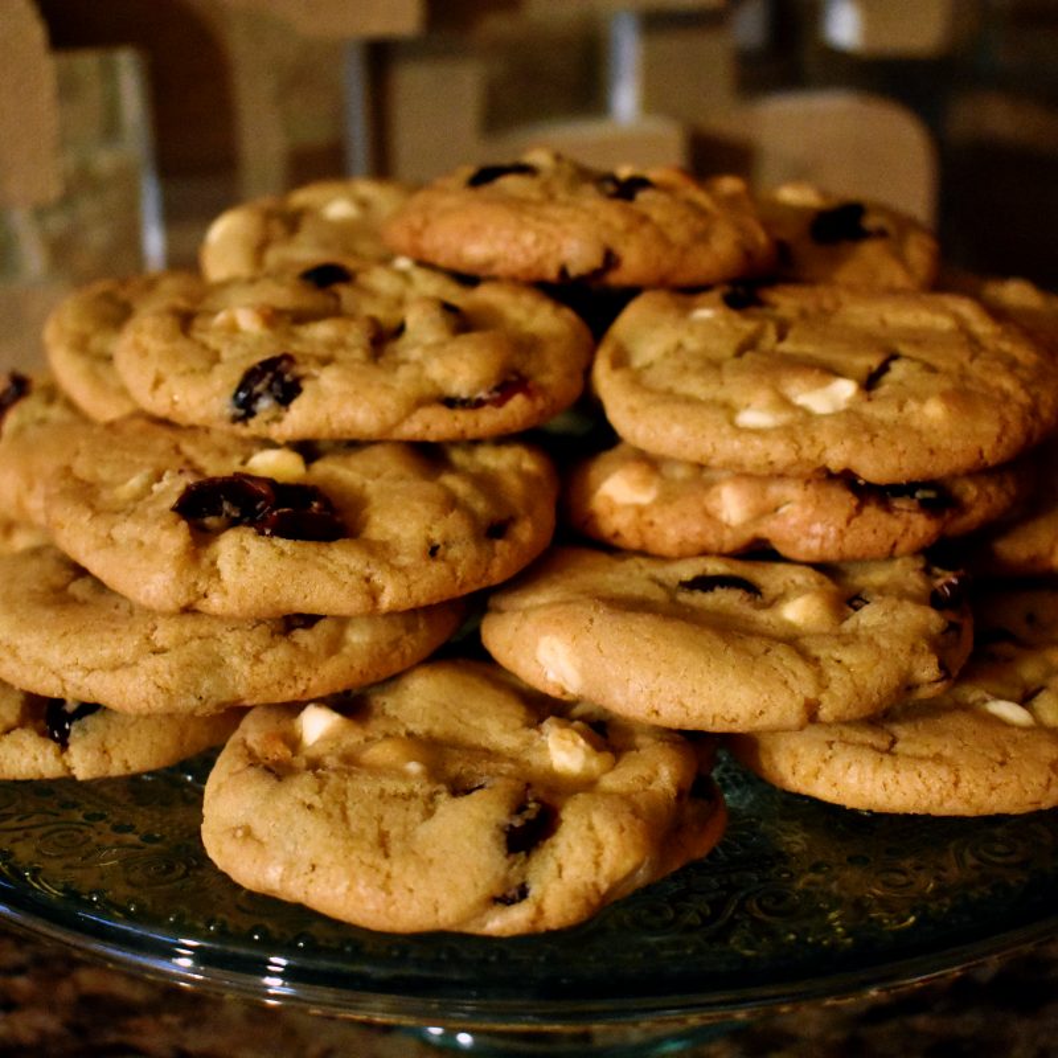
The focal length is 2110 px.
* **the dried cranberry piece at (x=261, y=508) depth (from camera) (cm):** 32
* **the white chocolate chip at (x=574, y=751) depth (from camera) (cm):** 31
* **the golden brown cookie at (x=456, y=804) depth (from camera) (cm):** 30
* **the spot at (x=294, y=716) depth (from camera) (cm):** 32
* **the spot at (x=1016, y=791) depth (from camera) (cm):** 31
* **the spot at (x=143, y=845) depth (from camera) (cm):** 30
